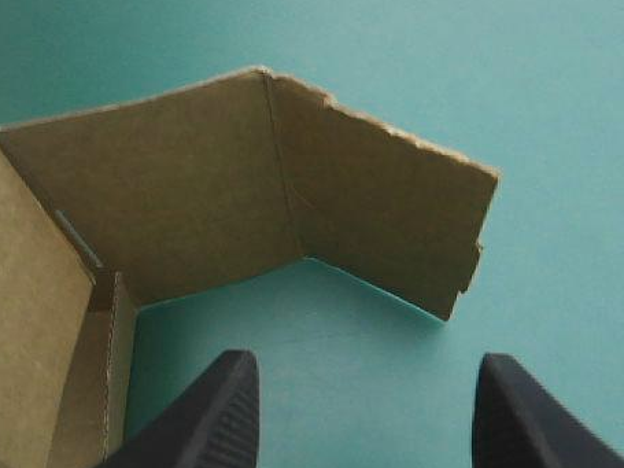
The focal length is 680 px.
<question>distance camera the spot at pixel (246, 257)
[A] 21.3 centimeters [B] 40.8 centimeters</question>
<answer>[B] 40.8 centimeters</answer>
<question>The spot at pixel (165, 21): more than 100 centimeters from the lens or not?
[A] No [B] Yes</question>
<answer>[A] No</answer>
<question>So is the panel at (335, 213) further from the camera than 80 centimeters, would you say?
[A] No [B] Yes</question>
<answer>[A] No</answer>
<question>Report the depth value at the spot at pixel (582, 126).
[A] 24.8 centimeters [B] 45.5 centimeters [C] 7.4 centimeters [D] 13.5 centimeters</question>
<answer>[B] 45.5 centimeters</answer>
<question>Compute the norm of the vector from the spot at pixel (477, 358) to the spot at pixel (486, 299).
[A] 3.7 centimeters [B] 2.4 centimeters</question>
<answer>[A] 3.7 centimeters</answer>
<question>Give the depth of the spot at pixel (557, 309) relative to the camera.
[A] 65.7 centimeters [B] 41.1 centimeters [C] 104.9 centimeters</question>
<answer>[B] 41.1 centimeters</answer>
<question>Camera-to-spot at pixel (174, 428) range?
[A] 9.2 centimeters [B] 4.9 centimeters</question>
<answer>[A] 9.2 centimeters</answer>
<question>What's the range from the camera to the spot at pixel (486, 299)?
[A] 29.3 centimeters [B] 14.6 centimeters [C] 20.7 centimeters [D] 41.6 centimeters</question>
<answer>[D] 41.6 centimeters</answer>
